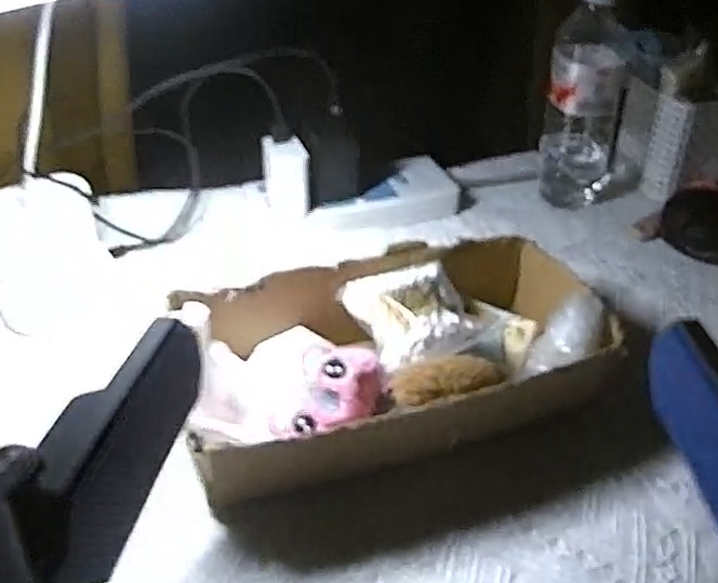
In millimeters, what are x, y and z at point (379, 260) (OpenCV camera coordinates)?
(13, -21, 447)

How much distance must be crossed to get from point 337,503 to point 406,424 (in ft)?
0.225

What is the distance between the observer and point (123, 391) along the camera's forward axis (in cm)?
10.0

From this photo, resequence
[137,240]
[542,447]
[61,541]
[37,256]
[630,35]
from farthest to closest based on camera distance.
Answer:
[630,35]
[137,240]
[37,256]
[542,447]
[61,541]

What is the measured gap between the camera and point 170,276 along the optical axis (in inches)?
20.66

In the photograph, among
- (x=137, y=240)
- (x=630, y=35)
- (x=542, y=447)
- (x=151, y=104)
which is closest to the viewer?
(x=542, y=447)

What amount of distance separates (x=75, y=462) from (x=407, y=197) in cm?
52.7

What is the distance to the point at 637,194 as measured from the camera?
25.88 inches

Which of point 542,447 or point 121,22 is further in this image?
point 121,22

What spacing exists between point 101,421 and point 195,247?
18.75 inches

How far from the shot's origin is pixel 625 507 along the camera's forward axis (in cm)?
36.7

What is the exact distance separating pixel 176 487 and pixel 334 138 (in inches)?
12.18

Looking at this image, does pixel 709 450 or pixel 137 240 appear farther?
pixel 137 240

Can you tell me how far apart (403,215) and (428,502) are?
0.955 ft

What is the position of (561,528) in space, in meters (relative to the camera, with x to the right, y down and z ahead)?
(0.113, 0.142, 0.358)

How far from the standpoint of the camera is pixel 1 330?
1.471 feet

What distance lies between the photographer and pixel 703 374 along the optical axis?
0.098 metres

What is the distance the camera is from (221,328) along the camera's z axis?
0.428 m

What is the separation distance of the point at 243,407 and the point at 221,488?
5.9 centimetres

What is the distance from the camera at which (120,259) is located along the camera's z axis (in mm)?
533

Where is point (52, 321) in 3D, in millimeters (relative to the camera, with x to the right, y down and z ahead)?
(-224, 31, 452)

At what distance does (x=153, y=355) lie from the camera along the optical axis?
108mm

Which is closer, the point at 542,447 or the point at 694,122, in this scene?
the point at 542,447
